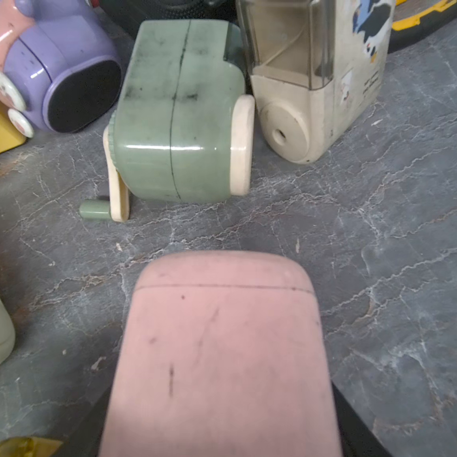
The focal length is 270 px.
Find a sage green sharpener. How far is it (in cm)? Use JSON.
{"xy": [179, 123], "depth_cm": 12.1}
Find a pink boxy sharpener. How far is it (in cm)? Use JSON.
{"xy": [219, 349], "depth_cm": 6.6}
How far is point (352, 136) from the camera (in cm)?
17.8
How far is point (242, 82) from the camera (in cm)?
13.3
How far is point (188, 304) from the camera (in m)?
0.071
